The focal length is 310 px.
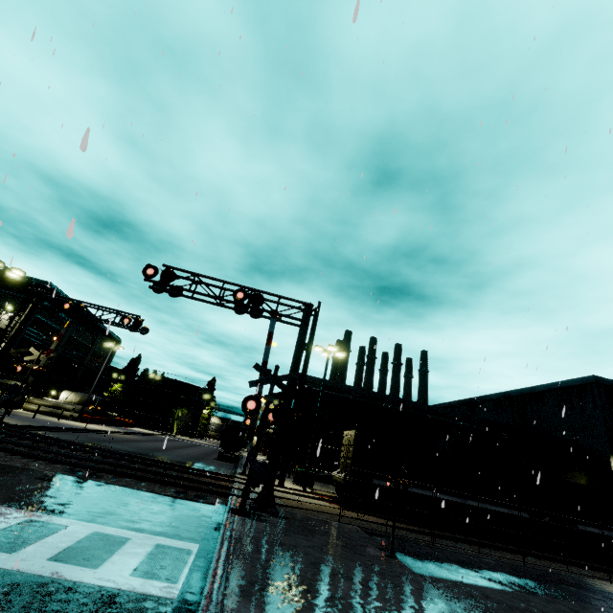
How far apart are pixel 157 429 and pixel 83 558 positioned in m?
77.2

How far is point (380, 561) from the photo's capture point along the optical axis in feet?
27.8

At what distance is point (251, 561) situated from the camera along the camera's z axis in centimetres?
643

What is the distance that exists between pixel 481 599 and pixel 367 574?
2.78m

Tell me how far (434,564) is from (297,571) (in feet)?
22.5

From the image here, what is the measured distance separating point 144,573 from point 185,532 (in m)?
2.92

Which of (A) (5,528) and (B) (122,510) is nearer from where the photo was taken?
(A) (5,528)

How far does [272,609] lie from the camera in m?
4.74

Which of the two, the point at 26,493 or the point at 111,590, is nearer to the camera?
the point at 111,590

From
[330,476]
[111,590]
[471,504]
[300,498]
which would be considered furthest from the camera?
[330,476]

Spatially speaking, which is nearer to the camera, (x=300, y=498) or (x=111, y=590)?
(x=111, y=590)

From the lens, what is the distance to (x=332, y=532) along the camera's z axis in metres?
10.7

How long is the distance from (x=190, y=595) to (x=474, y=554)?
520 inches

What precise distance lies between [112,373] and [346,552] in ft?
285

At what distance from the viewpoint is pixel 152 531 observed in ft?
25.4

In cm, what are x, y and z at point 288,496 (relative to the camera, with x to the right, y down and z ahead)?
(-95, 1021, 1645)

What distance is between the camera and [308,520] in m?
11.7

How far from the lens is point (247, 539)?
780 cm

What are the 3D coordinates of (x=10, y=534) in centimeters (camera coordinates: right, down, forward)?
(-566, 436, 585)

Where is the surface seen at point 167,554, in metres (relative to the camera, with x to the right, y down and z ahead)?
(-2.99, 5.31, 6.57)

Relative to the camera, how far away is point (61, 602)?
4.24m

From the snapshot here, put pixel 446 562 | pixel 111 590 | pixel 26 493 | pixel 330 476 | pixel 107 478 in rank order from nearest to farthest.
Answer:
pixel 111 590
pixel 26 493
pixel 446 562
pixel 107 478
pixel 330 476

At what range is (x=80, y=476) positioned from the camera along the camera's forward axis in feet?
38.1
